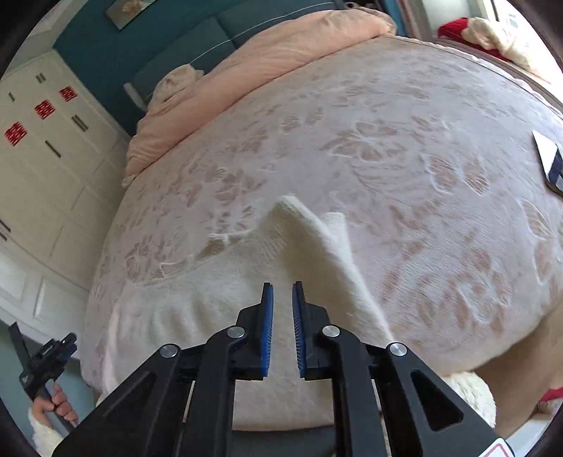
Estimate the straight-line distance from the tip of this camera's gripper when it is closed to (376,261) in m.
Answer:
0.137

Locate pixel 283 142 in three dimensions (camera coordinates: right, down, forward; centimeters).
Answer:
(0.3, -20.4, 44.1)

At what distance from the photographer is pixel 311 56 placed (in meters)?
0.782

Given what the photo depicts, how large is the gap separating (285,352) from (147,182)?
888 mm

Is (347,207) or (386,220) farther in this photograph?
(347,207)

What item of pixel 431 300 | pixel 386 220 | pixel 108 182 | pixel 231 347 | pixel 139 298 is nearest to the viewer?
pixel 231 347

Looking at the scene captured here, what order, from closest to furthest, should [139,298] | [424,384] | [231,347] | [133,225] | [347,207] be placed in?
[424,384] < [231,347] < [347,207] < [139,298] < [133,225]

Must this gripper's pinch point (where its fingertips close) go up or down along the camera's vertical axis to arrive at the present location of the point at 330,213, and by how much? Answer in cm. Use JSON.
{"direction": "up", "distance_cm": 6.6}

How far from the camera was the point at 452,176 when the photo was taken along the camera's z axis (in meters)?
0.224

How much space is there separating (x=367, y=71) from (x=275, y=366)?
0.783m

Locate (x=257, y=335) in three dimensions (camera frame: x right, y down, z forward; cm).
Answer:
(-1.0, 3.8, 7.9)

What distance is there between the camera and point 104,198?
1295mm

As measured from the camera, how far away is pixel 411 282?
190 millimetres

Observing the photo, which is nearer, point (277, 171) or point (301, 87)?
point (277, 171)

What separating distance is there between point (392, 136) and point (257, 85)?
78.3cm

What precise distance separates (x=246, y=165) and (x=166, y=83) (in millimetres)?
1351

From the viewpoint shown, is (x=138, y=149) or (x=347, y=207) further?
(x=138, y=149)

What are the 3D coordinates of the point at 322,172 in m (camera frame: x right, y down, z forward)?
(0.064, -0.102, 0.334)

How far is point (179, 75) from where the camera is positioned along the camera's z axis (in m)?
1.087

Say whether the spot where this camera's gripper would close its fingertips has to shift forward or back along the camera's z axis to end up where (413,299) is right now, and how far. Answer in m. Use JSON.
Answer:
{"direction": "forward", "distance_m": 0.051}

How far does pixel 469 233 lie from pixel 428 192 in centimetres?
7.9

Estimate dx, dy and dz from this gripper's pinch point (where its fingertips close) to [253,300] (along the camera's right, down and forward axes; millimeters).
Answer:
(-36, 40, 123)

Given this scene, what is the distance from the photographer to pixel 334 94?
48.8 centimetres

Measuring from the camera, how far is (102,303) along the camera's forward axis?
1.533 feet

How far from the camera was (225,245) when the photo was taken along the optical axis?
326mm

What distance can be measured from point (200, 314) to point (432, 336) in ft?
0.946

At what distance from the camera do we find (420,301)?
6.91 inches
